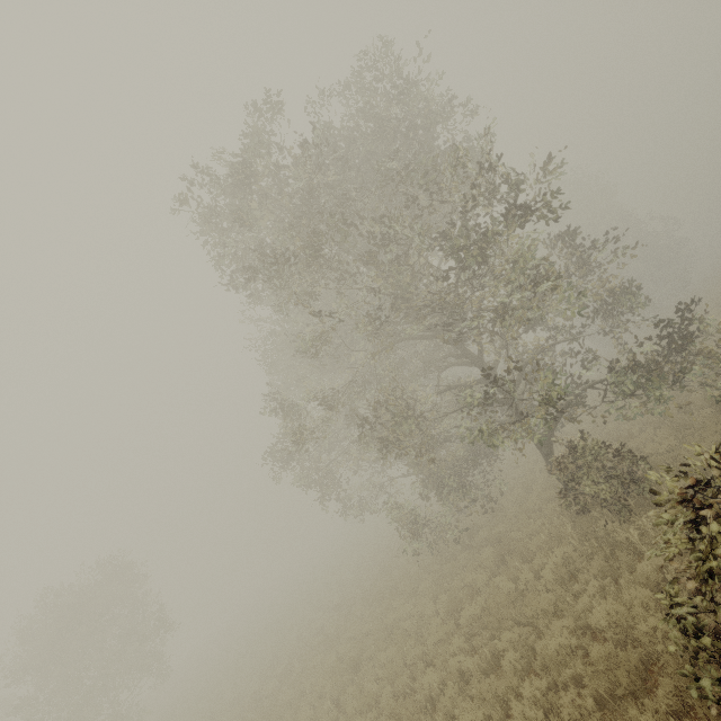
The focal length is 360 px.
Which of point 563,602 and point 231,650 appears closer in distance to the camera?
point 563,602

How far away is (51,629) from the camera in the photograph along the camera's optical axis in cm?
2295

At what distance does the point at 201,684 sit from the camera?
27062 mm

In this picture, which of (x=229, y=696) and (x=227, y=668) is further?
(x=227, y=668)

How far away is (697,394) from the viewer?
1332 centimetres

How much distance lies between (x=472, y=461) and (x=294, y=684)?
474 inches

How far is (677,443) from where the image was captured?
11445 mm

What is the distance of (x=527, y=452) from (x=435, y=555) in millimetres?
9801

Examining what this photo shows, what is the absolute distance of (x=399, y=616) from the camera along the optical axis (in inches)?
541

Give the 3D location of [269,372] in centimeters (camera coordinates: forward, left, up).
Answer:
(2023, 509, -66)

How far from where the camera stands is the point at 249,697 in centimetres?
1655

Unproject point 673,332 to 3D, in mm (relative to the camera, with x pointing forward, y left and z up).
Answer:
(10625, -9214, 813)

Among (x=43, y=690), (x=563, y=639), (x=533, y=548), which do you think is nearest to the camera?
(x=563, y=639)

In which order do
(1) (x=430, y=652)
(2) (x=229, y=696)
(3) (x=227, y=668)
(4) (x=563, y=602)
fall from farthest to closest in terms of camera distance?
(3) (x=227, y=668), (2) (x=229, y=696), (1) (x=430, y=652), (4) (x=563, y=602)

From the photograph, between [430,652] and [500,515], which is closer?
[430,652]

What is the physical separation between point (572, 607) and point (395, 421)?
21.1 feet

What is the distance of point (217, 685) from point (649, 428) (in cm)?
2813

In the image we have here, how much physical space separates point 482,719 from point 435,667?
324 centimetres

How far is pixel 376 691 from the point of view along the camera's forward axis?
34.6 ft

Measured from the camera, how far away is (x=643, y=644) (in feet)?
21.4

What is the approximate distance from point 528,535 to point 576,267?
939 centimetres

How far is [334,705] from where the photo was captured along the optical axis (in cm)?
1163
